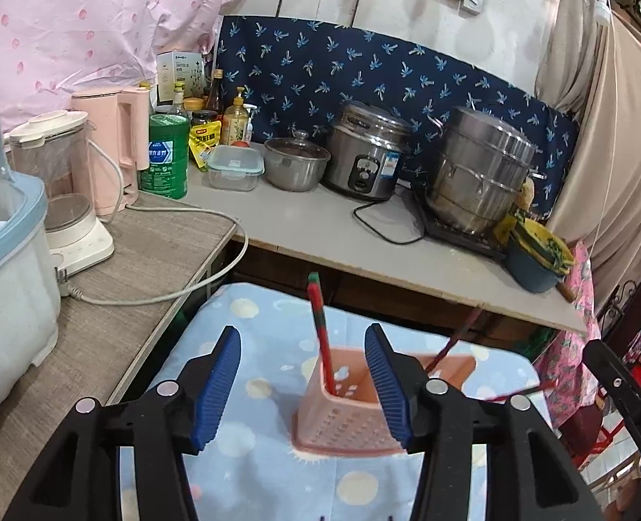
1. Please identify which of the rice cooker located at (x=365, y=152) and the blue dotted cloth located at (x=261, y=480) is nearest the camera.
Looks like the blue dotted cloth.
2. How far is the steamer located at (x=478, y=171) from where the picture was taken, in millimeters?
Maybe 657 mm.
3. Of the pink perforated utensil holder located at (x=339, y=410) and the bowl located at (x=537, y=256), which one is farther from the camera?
The bowl is further away.
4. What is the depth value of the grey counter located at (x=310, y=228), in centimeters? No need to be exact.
The grey counter located at (x=310, y=228) sits about 66 cm away.
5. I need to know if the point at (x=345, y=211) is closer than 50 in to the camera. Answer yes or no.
yes
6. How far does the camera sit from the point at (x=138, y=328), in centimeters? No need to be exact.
About 31 cm.
